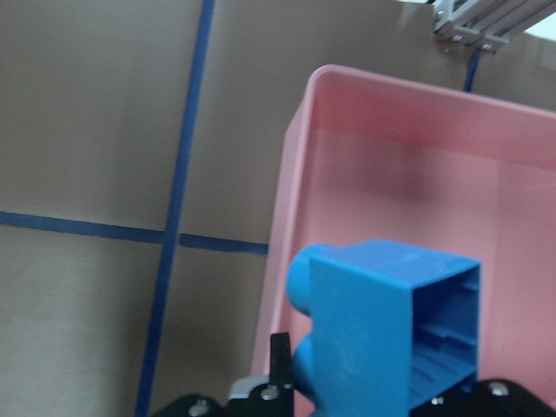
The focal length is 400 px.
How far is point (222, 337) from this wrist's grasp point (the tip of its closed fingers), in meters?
0.185

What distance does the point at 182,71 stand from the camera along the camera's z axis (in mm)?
329

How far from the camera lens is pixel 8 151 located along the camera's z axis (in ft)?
0.994

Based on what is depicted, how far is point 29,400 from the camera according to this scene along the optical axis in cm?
30.0

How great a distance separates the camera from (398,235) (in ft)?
1.179

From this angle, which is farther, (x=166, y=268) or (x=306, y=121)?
(x=166, y=268)

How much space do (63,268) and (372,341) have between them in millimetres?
278

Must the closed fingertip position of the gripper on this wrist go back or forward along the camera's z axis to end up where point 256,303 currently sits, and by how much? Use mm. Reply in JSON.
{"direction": "forward", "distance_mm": 176}

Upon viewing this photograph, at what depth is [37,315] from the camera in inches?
11.94

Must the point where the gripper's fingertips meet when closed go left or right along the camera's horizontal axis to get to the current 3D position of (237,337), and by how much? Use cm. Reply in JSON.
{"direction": "left", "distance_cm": 4.8}

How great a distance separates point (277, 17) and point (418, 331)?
301 mm

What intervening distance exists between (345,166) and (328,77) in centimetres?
11.1

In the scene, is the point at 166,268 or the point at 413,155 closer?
the point at 166,268

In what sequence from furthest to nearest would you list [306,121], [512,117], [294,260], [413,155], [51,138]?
[413,155] → [51,138] → [512,117] → [306,121] → [294,260]

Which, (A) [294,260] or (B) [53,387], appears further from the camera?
(B) [53,387]

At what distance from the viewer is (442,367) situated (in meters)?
0.120

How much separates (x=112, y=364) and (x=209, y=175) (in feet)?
0.546

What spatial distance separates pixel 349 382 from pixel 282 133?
0.259m

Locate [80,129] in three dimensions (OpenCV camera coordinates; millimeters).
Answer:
(-155, -63, 313)

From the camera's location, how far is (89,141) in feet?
1.031

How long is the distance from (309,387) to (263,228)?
8.51 inches

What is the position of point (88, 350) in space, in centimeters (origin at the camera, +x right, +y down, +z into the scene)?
(-14.8, 10.8, 30.9)

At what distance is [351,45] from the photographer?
0.358 meters

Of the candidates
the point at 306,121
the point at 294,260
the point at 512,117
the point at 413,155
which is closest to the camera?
the point at 294,260

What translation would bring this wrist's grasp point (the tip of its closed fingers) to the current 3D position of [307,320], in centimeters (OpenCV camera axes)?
(0.8, 2.5, 14.1)

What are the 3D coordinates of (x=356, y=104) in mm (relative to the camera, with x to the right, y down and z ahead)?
(55, -76, 291)

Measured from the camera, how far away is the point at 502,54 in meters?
0.389
